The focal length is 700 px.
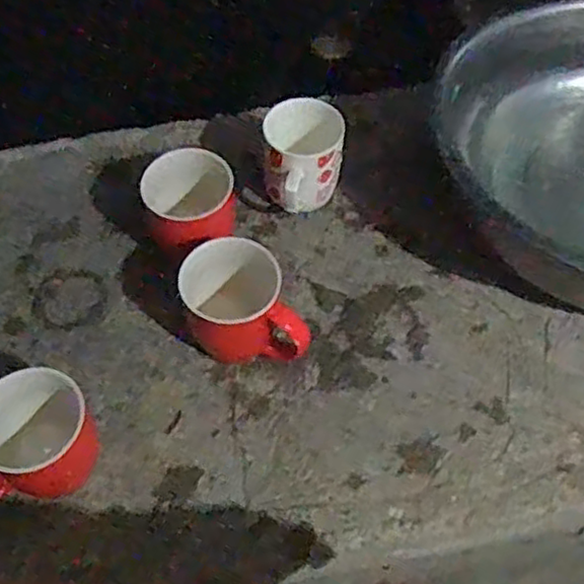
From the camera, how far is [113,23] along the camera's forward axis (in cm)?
71.3

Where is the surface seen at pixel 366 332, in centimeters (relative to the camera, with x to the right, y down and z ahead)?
(6.4, 3.6, 62.5)

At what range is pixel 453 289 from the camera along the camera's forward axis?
654mm

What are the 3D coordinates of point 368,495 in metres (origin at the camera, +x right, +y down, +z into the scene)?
(0.057, 0.156, 0.540)

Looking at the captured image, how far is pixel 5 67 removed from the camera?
2.223 feet

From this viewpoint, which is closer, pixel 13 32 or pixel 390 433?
pixel 390 433

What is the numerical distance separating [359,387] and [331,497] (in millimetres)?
97

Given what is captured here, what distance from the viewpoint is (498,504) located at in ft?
1.773

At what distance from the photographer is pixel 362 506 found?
537 millimetres

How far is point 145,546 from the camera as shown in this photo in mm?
525

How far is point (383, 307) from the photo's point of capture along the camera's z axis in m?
0.641

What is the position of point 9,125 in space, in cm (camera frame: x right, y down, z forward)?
(-30.0, -17.6, 73.0)

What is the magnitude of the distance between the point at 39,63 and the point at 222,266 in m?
0.301

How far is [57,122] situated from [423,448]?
20.02 inches

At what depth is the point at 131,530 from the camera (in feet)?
1.740

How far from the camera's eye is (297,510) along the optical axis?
1.755 ft

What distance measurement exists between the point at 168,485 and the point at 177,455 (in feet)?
0.081

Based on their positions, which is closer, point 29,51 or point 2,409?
point 2,409

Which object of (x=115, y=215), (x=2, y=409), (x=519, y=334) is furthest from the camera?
(x=115, y=215)

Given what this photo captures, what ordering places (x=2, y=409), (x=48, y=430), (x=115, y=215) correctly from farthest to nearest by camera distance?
(x=115, y=215) > (x=48, y=430) > (x=2, y=409)

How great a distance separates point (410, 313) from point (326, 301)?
7.4 cm

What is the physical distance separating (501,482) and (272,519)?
17.7cm
